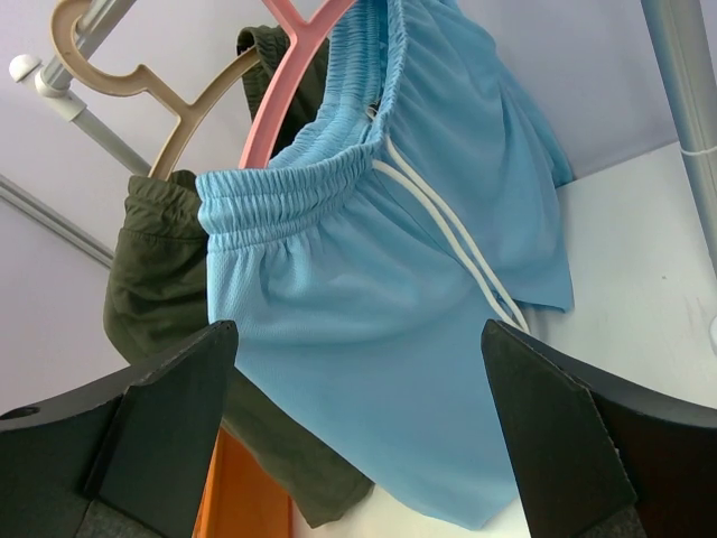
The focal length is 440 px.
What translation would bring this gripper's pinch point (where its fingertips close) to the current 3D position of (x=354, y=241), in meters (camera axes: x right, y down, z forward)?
(-0.004, -0.041, 0.152)

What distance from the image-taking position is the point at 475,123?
1.417ft

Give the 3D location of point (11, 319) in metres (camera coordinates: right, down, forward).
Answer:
(-0.643, 0.085, 0.794)

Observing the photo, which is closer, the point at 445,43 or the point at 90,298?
the point at 445,43

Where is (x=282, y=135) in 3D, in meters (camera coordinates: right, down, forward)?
(-0.078, -0.136, 0.429)

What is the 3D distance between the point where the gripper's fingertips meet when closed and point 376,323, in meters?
0.163

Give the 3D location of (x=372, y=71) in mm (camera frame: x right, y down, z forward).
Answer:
(8, -173, 373)

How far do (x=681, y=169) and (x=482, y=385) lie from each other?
0.415 meters

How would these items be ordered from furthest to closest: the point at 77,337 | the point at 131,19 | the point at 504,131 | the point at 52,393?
the point at 77,337 → the point at 52,393 → the point at 131,19 → the point at 504,131

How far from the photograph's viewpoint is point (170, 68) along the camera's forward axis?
62.1 cm

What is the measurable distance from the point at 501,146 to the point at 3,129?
819 mm

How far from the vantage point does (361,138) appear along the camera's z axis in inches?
13.55

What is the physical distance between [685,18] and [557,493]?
0.750 feet

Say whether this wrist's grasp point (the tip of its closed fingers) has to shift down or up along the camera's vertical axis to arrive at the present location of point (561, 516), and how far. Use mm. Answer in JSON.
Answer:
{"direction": "down", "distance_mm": 33}

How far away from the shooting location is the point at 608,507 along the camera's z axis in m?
0.076

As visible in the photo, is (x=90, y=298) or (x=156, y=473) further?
(x=90, y=298)

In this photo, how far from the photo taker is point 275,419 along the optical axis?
0.431 m

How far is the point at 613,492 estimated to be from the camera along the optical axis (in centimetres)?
7.4

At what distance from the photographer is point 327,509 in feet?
1.628

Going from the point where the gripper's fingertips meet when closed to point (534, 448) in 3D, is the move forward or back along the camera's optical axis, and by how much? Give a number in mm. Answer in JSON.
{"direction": "back", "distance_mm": 42}

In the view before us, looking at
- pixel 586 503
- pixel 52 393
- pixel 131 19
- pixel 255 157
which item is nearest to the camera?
pixel 586 503

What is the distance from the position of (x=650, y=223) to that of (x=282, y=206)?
49.7cm

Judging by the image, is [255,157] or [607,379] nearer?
[607,379]

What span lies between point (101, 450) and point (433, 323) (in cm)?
30.4

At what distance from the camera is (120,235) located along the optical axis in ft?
1.171

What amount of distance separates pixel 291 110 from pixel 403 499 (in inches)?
15.26

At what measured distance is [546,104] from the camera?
600 millimetres
